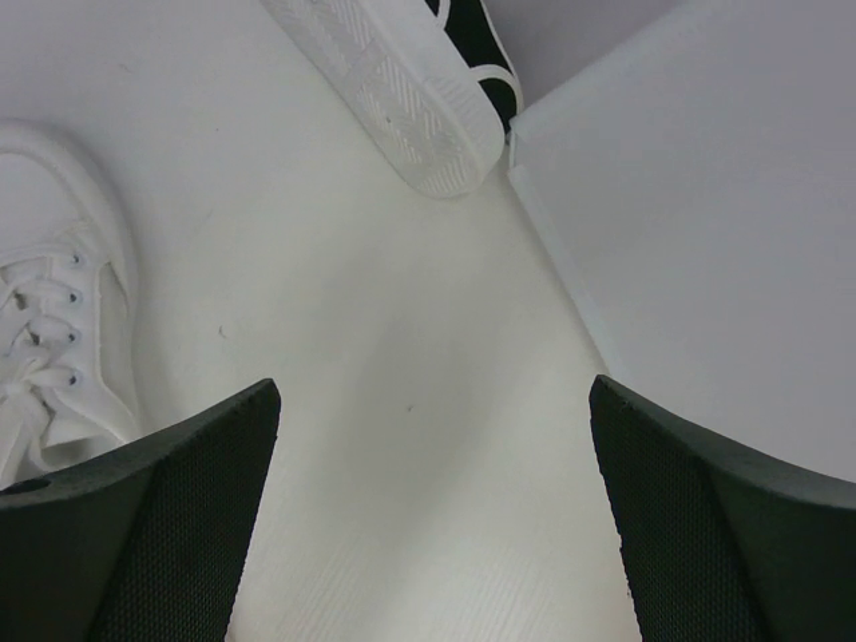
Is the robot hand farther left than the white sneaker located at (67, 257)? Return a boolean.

False

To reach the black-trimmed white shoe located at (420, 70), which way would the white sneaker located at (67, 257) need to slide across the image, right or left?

right

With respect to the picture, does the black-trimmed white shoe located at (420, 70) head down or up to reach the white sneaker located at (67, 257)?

down

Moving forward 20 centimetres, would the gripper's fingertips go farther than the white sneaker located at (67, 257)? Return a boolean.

True

